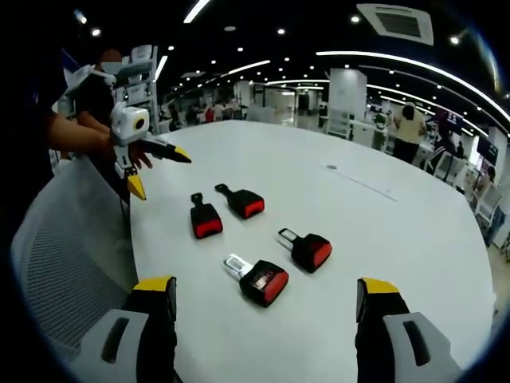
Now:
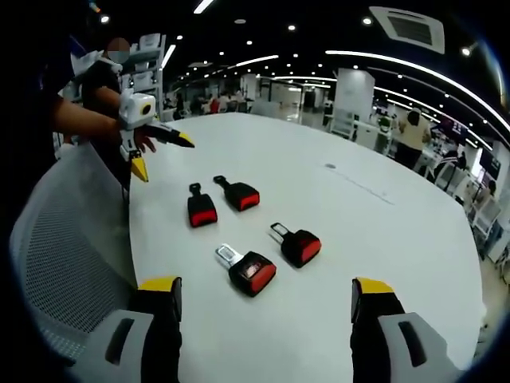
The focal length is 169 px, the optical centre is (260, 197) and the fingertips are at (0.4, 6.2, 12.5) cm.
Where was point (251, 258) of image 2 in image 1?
[262, 267]
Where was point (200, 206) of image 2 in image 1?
[204, 216]
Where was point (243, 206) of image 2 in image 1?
[248, 213]
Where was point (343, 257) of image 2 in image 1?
[353, 258]
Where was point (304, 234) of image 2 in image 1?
[313, 238]
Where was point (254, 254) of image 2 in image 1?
[264, 262]
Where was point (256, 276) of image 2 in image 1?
[269, 286]
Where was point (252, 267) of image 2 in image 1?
[264, 276]
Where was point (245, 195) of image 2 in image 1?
[249, 202]
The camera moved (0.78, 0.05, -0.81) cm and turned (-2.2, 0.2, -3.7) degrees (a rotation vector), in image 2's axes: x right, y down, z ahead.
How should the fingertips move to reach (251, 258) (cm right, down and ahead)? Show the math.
Same point in image 1: (262, 267)
Lens distortion: small
With the camera's turn undone = (262, 267) rotated by (2.2, -0.2, 3.7) degrees = (257, 259)
Shift in x = 257 - 251 = 6 px, too small to triangulate
Depth ≈ 21.3 cm
Right of the camera ≈ -1.2 cm
Down from the camera ≈ 7.9 cm
From the fingertips = (right, down, depth) - fingertips = (-1.2, 7.9, 21.3) - (0.4, 6.2, 12.5) = (-1.6, 1.7, 8.8) cm
Between the fingers? no
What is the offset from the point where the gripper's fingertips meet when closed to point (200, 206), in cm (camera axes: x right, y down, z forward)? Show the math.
Same point in image 1: (204, 216)
Lens distortion: small
With the camera's turn undone = (204, 216) rotated by (2.2, -0.2, 3.7) degrees = (203, 206)
Shift in x = 203 - 200 = 3 px, too small to triangulate
Depth ≈ 29.2 cm
Right of the camera ≈ -10.9 cm
Down from the camera ≈ 1.5 cm
From the fingertips = (right, down, depth) - fingertips = (-10.9, 1.5, 29.2) - (0.4, 6.2, 12.5) = (-11.3, -4.7, 16.7) cm
Between the fingers? no
